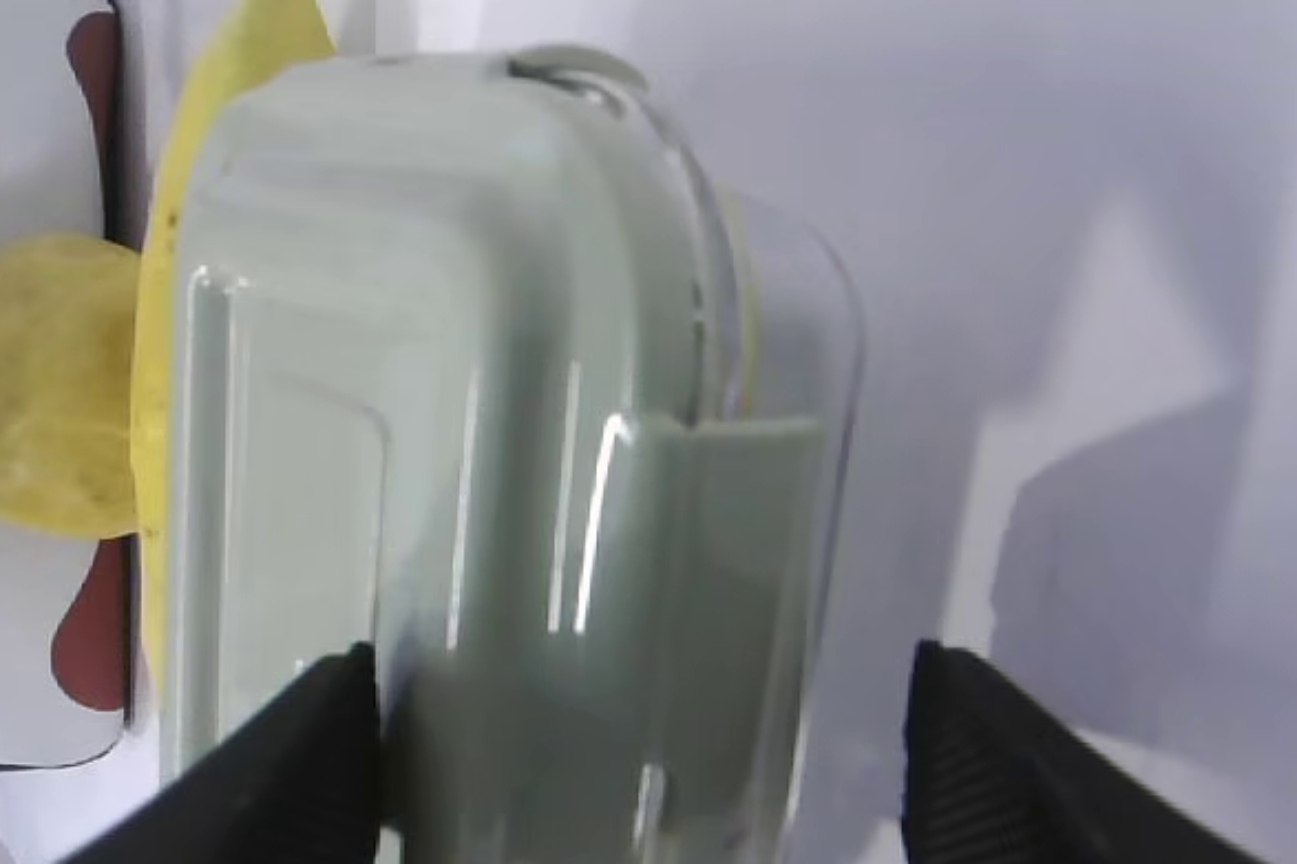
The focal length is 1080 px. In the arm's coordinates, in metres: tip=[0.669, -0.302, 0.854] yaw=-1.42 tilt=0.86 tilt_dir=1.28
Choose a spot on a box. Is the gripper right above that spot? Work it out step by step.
Box: pixel (491, 440)
Going straight down, the gripper lands at: (639, 717)
Offset right in the picture ≈ 0.007 m (measured parallel to the ground, though from here the point appears left of the landing spot)
Offset up in the picture ≈ 0.032 m
Picture right, in the arm's axes = (cos(yaw), sin(yaw)) = (cos(-1.42), sin(-1.42)) = (0.150, -0.989)
Picture up, in the arm's axes = (-sin(yaw), cos(yaw)) = (0.989, 0.150)
Move = offset right × picture right + offset up × picture up = 0.007 × (0.150, -0.989) + 0.032 × (0.989, 0.150) = (0.033, -0.002) m
New position = tip + move = (0.669, -0.302) + (0.033, -0.002) = (0.702, -0.304) m
Length of the move = √(0.033² + (-0.002)²) = 0.033 m
Lined up (within 0.02 m)? 0.033 ≥ 0.02, so no
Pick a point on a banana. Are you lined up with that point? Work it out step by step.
Banana: pixel (246, 67)
Going straight down, the gripper lands at: (639, 717)
Offset right in the picture ≈ -0.118 m
Offset up in the picture ≈ 0.097 m
Picture right, in the arm's axes = (cos(yaw), sin(yaw)) = (cos(-1.42), sin(-1.42)) = (0.150, -0.989)
Picture up, in the arm's axes = (-sin(yaw), cos(yaw)) = (0.989, 0.150)
Move = offset right × picture right + offset up × picture up = -0.118 × (0.150, -0.989) + 0.097 × (0.989, 0.150) = (0.078, 0.131) m
New position = tip + move = (0.669, -0.302) + (0.078, 0.131) = (0.747, -0.171) m
Length of the move = √(0.078² + 0.131²) = 0.152 m
Lined up (within 0.02 m)? 0.152 ≥ 0.02, so no
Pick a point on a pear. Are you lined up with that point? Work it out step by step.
Pear: pixel (25, 407)
Going straight down, the gripper lands at: (639, 717)
Offset right in the picture ≈ -0.180 m
Offset up in the picture ≈ 0.032 m
Picture right, in the arm's axes = (cos(yaw), sin(yaw)) = (cos(-1.42), sin(-1.42)) = (0.150, -0.989)
Picture up, in the arm's axes = (-sin(yaw), cos(yaw)) = (0.989, 0.150)
Move = offset right × picture right + offset up × picture up = -0.180 × (0.150, -0.989) + 0.032 × (0.989, 0.150) = (0.005, 0.183) m
New position = tip + move = (0.669, -0.302) + (0.005, 0.183) = (0.674, -0.119) m
Length of the move = √(0.005² + 0.183²) = 0.183 m
Lined up (within 0.02 m)? 0.183 ≥ 0.02, so no
